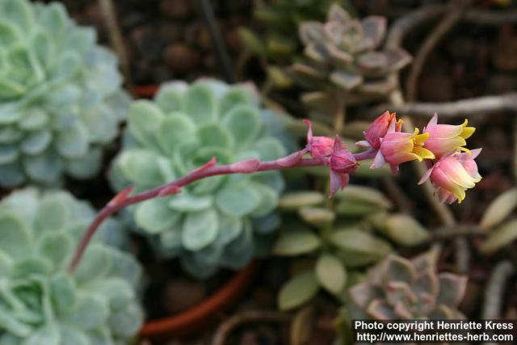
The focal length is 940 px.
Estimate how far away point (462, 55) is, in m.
0.573
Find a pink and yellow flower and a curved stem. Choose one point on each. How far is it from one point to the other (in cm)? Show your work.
Pink and yellow flower: at (454, 175), depth ≈ 28.2 cm
Curved stem: at (184, 182), depth ≈ 33.7 cm
Difference across the image ≈ 8.6 cm
Depth difference = 33.7 - 28.2 = 5.5 cm
Straight-line distance = √(difference across the image² + depth difference²) = √(8.6² + 5.5²) = 10.2 cm
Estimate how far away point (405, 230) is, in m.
0.476
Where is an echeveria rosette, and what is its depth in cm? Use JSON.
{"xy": [188, 147], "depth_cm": 46.8}
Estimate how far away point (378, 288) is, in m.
0.427
